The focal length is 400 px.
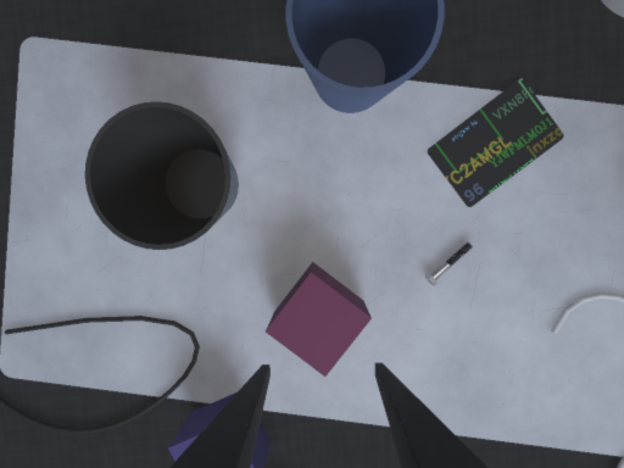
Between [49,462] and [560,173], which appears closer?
[560,173]

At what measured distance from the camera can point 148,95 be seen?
29.6 cm

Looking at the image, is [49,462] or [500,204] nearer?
[500,204]

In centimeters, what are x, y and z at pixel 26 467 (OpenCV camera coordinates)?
(-23.0, 18.8, 32.0)

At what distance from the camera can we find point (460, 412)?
307mm

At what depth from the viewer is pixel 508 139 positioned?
291 mm

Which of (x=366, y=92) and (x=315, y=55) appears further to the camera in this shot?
(x=315, y=55)

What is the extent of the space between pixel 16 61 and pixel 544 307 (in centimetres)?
43.6

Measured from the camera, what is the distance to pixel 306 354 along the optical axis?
25.7 centimetres

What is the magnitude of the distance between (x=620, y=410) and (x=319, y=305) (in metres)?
0.25

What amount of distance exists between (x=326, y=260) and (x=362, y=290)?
0.119 feet

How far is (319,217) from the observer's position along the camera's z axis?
0.981 ft

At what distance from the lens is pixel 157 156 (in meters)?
0.28

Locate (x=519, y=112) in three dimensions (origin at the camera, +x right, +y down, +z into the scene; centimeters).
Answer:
(15.1, -8.8, 28.9)

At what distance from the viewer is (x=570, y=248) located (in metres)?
0.30

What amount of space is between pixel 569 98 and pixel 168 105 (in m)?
0.28

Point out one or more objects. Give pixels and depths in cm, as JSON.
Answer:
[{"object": "bolt", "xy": [447, 263], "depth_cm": 29.2}, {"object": "block", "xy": [318, 319], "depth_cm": 25.5}, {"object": "card", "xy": [495, 143], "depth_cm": 29.1}, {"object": "cup", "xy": [159, 176], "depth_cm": 28.7}]

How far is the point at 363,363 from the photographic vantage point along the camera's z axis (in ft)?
1.00
